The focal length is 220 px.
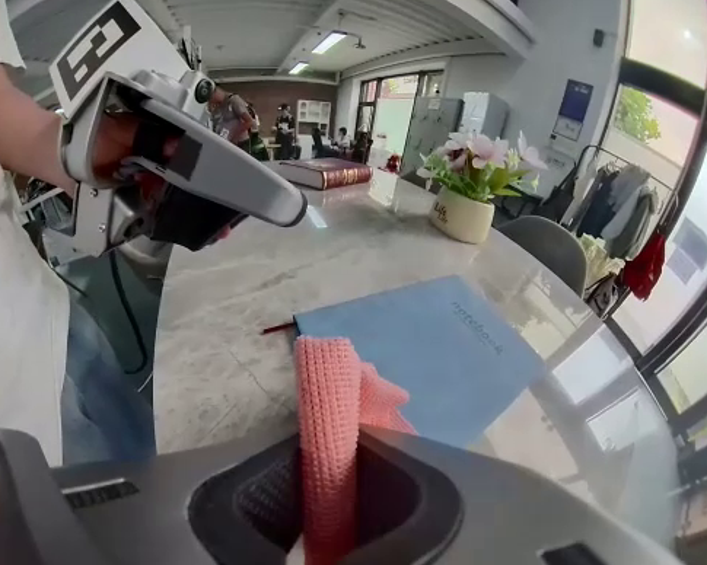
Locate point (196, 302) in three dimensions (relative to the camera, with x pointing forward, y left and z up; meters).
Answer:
(0.183, 0.153, -0.016)

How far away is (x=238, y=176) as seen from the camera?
10.1 cm

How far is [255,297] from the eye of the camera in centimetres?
20.1

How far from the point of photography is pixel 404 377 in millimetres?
149

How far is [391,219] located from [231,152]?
0.36 metres

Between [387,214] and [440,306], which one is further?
[387,214]

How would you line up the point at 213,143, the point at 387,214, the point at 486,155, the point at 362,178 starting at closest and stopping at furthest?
the point at 213,143 < the point at 486,155 < the point at 387,214 < the point at 362,178

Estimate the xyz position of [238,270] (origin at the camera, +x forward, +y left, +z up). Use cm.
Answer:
(23.1, 13.0, 1.7)

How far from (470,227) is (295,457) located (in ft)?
1.42

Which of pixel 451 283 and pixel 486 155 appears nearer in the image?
pixel 451 283

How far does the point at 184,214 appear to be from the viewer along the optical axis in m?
0.13

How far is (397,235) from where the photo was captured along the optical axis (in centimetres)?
36.8

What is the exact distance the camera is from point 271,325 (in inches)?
6.98

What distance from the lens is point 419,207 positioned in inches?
20.72

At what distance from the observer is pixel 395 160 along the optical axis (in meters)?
4.41

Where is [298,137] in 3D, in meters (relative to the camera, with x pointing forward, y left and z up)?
(4.785, 1.251, 3.513)

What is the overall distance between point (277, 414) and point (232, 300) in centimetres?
12.1

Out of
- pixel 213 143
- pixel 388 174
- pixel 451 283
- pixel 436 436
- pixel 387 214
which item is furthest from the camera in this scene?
pixel 388 174

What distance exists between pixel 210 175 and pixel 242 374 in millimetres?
129

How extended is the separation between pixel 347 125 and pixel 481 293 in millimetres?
5859

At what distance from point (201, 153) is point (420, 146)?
3946mm

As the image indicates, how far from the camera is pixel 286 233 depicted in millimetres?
316

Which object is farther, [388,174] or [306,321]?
[388,174]
